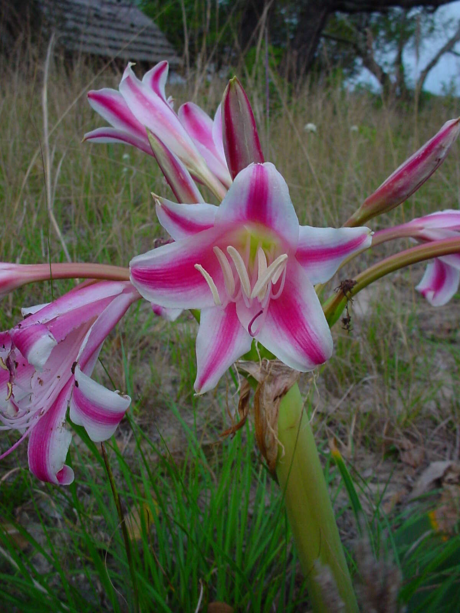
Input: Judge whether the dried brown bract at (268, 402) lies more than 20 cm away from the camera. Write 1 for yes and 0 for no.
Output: 1
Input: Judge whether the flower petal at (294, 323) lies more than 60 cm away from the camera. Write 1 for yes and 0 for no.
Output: 0
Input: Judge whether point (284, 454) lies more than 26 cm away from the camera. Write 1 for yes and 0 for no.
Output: 1
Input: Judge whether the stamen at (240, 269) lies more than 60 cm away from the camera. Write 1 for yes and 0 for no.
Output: 0
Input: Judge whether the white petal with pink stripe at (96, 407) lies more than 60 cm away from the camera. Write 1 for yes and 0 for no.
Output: 0
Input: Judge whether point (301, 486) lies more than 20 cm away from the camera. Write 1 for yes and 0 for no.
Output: 1
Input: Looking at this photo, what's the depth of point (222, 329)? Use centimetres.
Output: 30.8 cm
